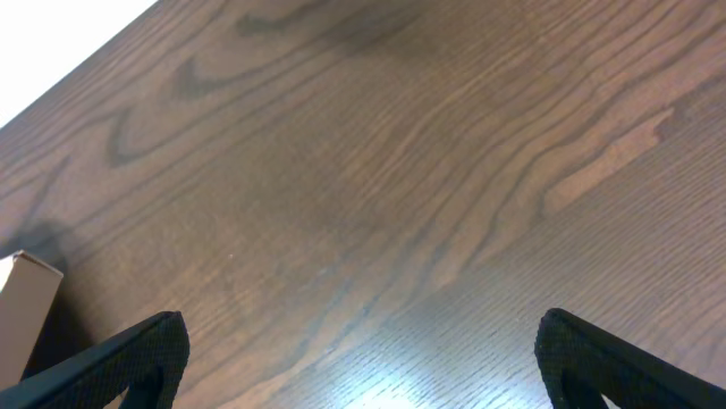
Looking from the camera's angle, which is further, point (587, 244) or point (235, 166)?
point (235, 166)

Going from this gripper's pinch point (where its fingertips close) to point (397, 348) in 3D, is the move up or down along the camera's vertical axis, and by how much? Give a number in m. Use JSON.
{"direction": "down", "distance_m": 0.084}

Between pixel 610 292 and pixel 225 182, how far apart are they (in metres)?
0.33

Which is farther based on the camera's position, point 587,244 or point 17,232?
point 17,232

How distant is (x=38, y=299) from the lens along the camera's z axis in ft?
1.00

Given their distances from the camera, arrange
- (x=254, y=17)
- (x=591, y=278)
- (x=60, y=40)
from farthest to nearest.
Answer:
1. (x=60, y=40)
2. (x=254, y=17)
3. (x=591, y=278)

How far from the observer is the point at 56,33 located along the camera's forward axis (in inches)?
13.48

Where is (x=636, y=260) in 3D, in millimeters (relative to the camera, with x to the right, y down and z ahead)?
(212, 44, 278)

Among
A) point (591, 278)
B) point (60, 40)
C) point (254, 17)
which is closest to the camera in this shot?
point (591, 278)

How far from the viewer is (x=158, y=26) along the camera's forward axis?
332mm

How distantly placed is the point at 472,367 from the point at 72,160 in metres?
0.40

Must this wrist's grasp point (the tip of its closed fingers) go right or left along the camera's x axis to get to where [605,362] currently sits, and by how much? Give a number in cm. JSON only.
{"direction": "right", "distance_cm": 4.7}

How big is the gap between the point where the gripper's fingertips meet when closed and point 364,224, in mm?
211

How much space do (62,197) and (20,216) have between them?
4.8 cm

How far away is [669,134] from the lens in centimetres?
27.7

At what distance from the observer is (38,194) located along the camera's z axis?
34.5cm

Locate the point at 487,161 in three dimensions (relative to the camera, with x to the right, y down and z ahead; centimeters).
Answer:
(10.2, -3.3, 29.3)

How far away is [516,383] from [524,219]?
129 millimetres

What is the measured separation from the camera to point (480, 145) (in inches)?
11.58

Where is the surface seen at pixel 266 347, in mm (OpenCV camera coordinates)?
(-80, 123, 314)

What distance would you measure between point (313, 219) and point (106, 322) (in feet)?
0.71

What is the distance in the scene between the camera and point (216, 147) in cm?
32.3

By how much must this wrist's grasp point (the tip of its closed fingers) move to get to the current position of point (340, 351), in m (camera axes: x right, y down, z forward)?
(-0.015, 0.089, 0.211)

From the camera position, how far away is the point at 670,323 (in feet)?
0.90

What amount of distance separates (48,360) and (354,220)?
317mm

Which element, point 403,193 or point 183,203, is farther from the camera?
point 183,203

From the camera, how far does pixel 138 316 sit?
12.98 inches
